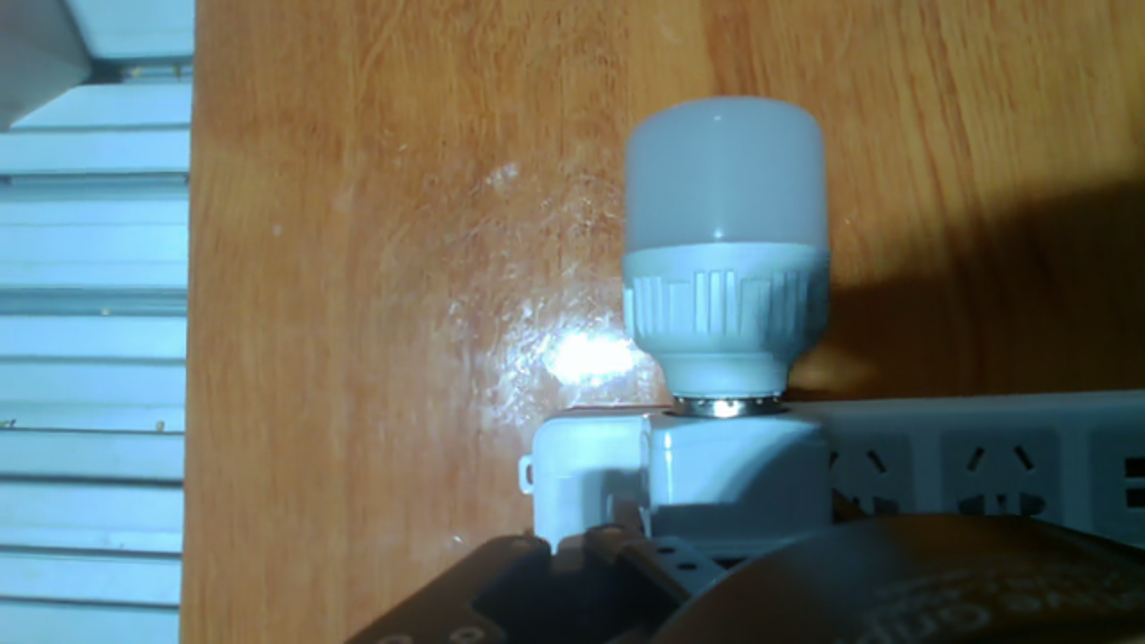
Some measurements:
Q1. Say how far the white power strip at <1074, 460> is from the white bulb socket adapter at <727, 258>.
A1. I'd say 12.6 centimeters.

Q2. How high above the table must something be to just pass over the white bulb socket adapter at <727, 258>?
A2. It reaches 10.0 centimeters.

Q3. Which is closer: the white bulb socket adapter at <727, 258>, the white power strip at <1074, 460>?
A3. the white bulb socket adapter

